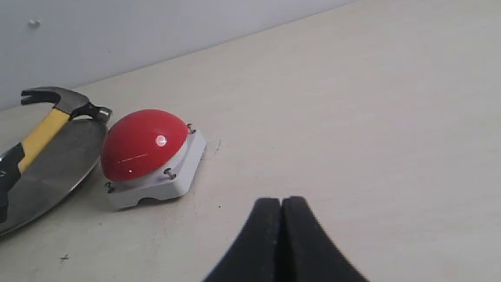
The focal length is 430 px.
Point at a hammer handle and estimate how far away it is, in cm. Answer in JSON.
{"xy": [49, 127], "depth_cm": 49.0}
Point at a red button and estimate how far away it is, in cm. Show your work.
Location: (148, 137)
Edges: (102, 156), (186, 128)
Apparent span = sqrt((186 - 102)**2 + (156 - 128)**2) = 89 px
Physical span ~ 8.7 cm
Depth = focal length * physical span / apparent span = 430 * 8.7 / 89 = 42.0 cm
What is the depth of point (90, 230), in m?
0.437
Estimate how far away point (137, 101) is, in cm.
64.5
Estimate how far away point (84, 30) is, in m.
0.715
